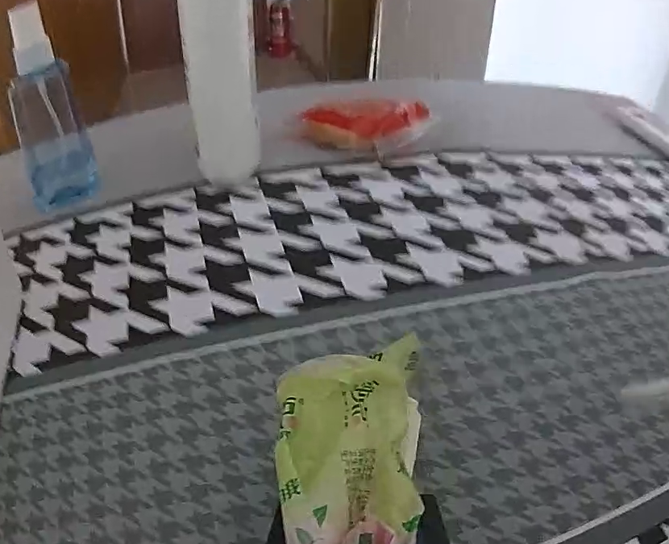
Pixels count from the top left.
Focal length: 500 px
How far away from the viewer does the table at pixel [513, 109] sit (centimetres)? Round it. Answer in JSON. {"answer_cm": 39}
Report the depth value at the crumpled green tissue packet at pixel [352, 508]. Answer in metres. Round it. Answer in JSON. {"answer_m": 0.09}
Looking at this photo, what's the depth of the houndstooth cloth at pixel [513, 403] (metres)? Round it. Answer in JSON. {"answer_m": 0.15}
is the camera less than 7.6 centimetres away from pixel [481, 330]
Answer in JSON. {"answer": false}
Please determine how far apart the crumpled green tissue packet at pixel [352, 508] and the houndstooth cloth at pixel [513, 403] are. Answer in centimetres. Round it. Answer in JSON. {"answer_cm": 8}
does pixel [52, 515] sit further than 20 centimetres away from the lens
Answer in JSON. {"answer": false}
